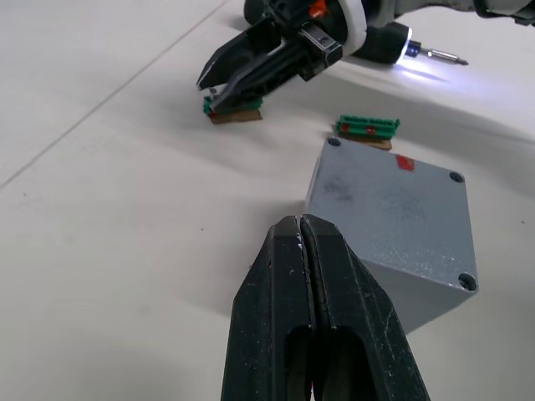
Question: If this photo were rotated 90 degrees counterclockwise, would the lid end up nearer the top or bottom?
Answer: top

Question: If you covered the half of the photo that doesn't show the lid, which half would stay visible, left or right?
Answer: right

